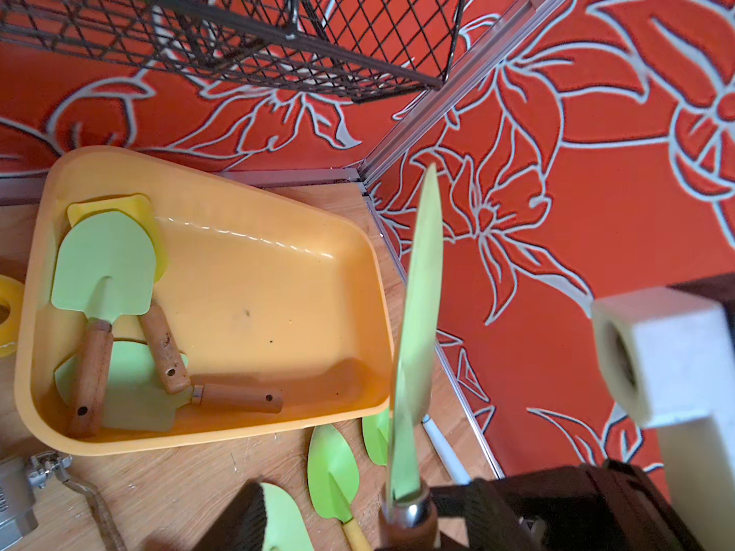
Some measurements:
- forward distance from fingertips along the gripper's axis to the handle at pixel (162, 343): 20.8 centimetres
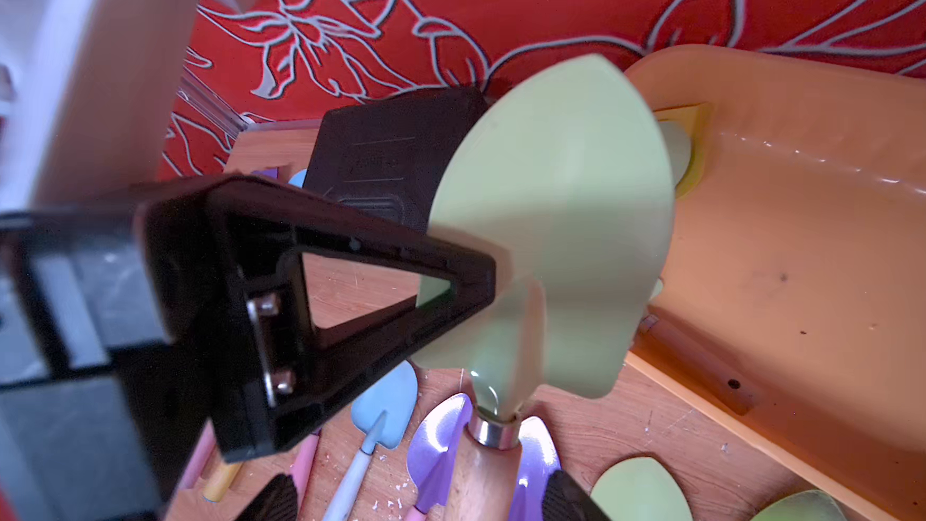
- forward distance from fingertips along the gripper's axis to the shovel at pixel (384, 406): 23.7 centimetres
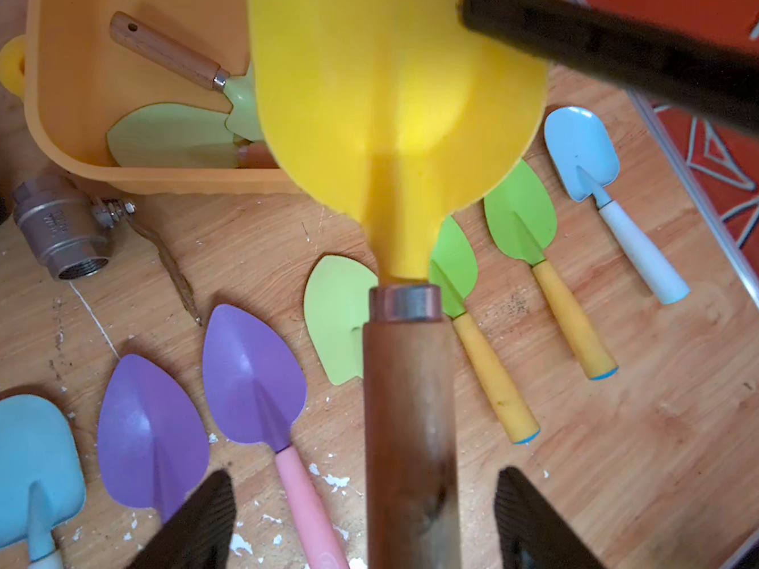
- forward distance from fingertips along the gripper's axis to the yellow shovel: 5.2 centimetres
